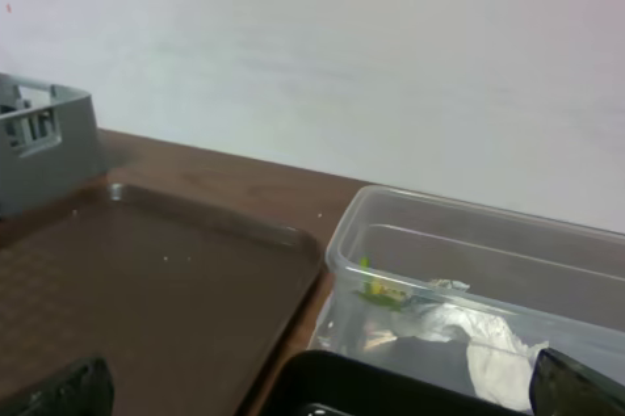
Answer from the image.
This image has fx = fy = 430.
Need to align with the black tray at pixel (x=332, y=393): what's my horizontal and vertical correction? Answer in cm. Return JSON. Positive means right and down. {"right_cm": 1.2, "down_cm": 13.9}
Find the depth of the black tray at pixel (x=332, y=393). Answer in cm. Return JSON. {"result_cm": 27.9}
